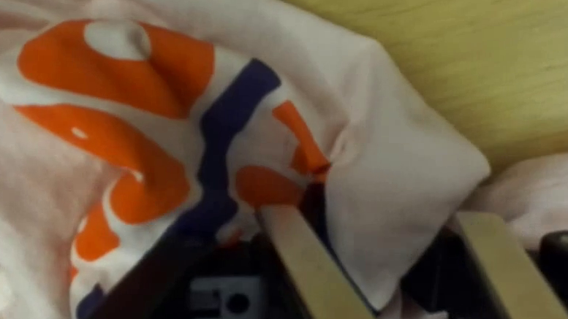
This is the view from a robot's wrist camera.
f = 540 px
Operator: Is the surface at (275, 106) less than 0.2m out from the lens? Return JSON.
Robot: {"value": true}
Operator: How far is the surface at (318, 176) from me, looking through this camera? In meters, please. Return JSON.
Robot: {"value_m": 0.150}
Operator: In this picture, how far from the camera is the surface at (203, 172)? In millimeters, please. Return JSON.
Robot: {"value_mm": 147}
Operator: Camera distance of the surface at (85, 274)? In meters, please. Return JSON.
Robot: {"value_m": 0.153}
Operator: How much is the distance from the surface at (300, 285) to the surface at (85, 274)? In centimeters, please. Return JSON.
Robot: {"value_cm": 8.1}
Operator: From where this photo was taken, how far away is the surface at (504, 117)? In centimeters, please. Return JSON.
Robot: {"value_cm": 15.9}
